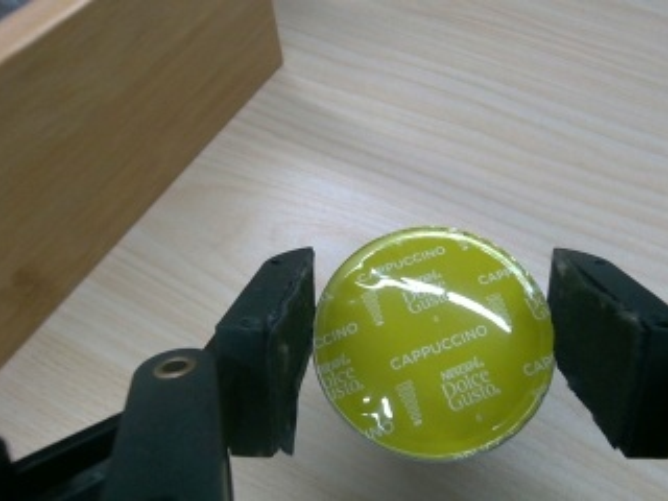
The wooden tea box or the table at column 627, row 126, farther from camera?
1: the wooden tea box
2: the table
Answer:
2
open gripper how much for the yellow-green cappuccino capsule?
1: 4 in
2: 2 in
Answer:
2
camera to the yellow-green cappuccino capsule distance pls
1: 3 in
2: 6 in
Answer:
1
